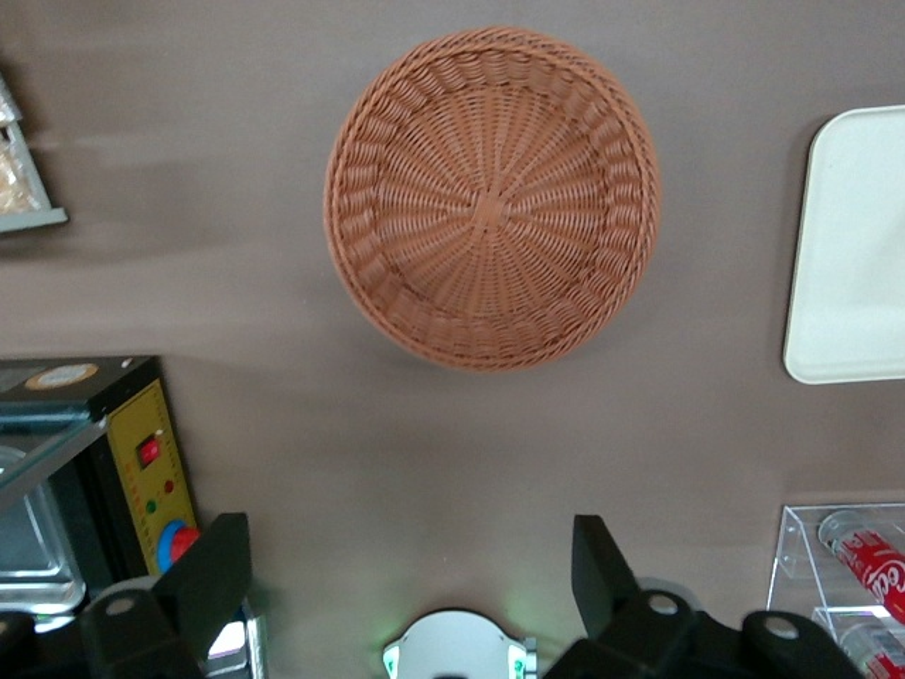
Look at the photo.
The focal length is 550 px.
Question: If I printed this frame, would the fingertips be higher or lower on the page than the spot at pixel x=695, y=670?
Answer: higher

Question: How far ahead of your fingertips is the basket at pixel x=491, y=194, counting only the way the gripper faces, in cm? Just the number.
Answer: 37.4

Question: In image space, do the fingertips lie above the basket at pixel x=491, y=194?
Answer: no

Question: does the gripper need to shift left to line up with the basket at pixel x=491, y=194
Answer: no

